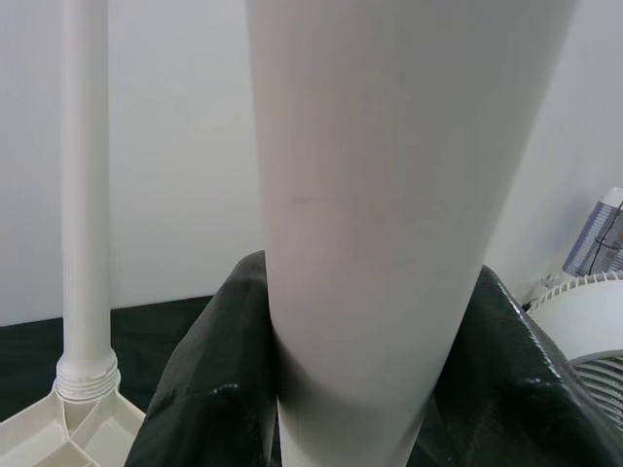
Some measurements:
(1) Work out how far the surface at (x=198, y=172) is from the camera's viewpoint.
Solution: ~54.4 cm
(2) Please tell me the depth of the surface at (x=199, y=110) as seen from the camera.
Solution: ~51.2 cm
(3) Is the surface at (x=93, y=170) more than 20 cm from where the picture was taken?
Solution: yes
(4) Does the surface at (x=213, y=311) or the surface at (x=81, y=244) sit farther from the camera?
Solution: the surface at (x=81, y=244)
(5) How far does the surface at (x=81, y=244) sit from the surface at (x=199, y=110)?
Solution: ~28.2 cm
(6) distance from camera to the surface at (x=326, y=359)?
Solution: ~6.2 cm
